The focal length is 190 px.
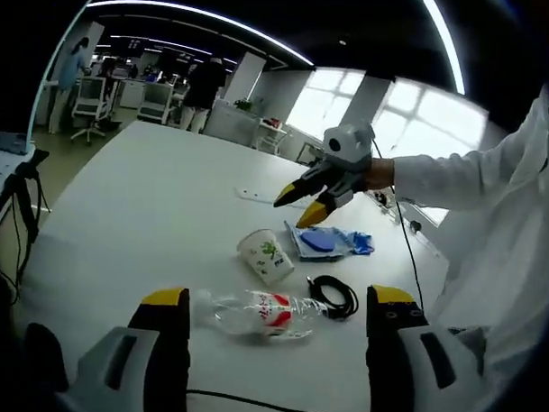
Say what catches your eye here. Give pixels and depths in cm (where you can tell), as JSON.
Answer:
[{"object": "paper cup", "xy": [264, 256], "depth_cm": 28.3}, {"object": "thin black cord", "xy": [246, 400]}, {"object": "white table", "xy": [145, 199], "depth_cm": 32.6}, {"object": "flat white strip", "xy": [259, 196], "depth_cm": 57.5}]

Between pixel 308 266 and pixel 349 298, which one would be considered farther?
pixel 308 266

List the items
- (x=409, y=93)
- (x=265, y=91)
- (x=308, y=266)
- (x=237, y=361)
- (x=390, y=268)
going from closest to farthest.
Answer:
(x=237, y=361), (x=308, y=266), (x=390, y=268), (x=409, y=93), (x=265, y=91)

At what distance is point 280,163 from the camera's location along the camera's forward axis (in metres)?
1.066

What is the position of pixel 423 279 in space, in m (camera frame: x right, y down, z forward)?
(0.633, 0.316, 0.580)

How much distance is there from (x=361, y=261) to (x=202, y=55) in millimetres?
6083

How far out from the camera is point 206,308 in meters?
0.205

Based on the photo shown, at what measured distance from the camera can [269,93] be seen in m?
5.435

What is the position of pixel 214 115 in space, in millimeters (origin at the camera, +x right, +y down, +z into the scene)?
(-521, -773, 1446)

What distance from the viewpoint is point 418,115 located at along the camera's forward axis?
1937 millimetres

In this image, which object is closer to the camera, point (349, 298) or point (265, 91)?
point (349, 298)

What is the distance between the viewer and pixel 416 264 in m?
0.692

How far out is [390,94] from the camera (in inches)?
91.23

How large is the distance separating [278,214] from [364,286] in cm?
30.3

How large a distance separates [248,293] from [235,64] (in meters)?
6.356

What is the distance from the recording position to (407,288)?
473 millimetres

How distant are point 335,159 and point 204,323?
312 millimetres

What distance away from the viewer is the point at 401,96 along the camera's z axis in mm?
2152
